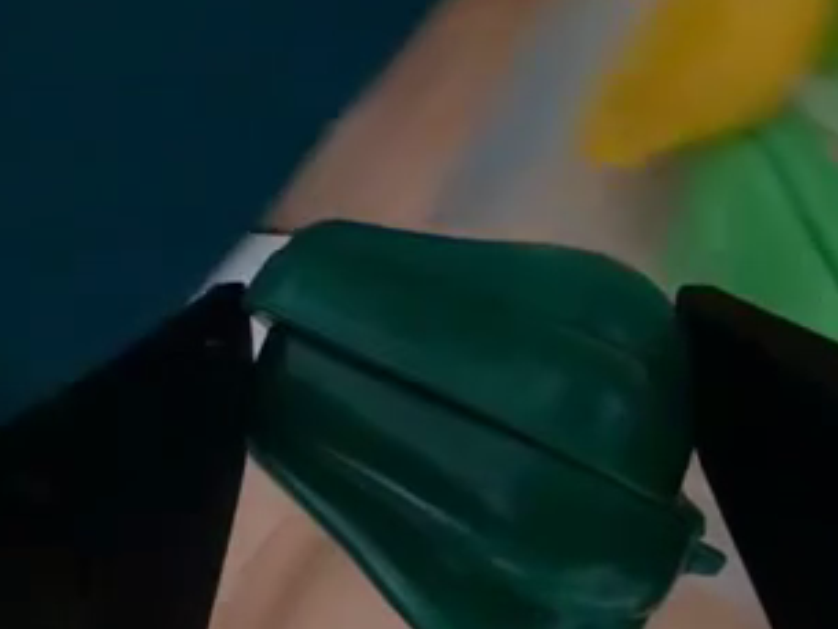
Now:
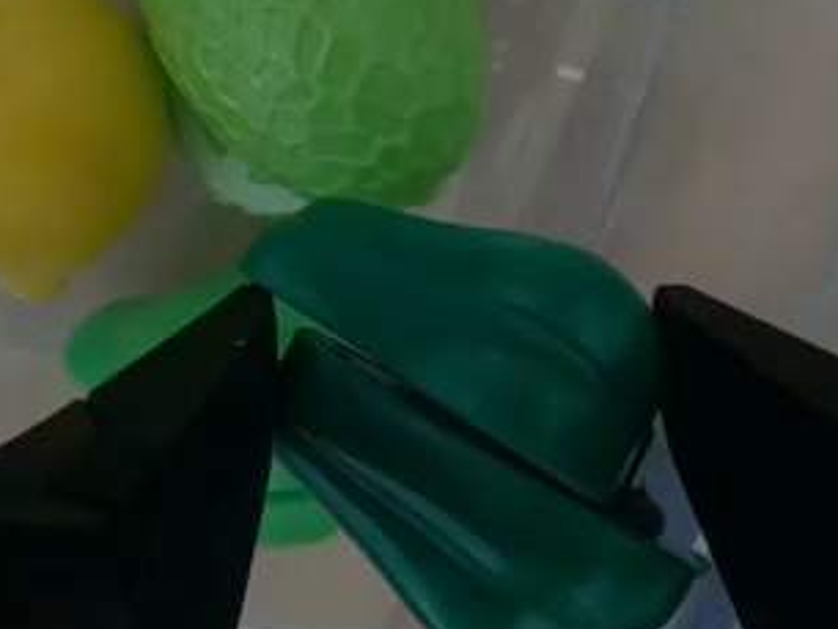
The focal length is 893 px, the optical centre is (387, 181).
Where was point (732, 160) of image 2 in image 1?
out of view
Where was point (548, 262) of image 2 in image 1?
on the gripper
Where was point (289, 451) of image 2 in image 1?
on the gripper
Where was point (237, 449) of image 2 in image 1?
on the gripper
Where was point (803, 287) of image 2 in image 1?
out of view
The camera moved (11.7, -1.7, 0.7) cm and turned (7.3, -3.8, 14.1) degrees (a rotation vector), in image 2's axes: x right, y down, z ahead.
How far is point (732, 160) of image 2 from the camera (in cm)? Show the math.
Match in image 1: out of view, so can't triangulate
Depth ≈ 18.8 cm
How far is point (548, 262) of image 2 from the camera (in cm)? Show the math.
Match in image 1: it moves with the camera, so can't triangulate
Depth ≈ 9.5 cm
